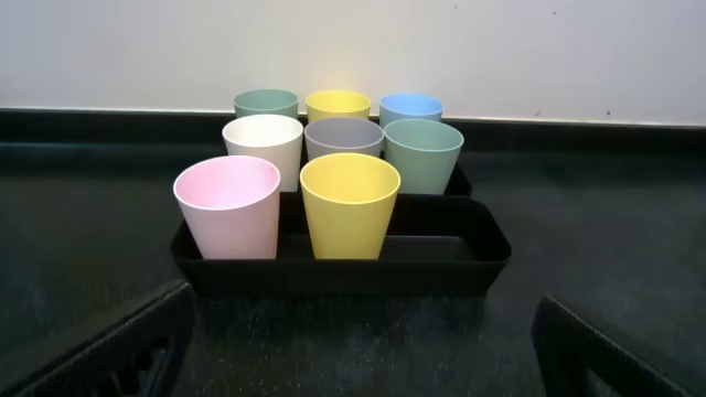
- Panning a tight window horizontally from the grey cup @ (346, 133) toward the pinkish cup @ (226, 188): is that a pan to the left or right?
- left
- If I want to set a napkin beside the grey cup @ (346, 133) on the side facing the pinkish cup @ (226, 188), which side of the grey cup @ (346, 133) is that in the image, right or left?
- left
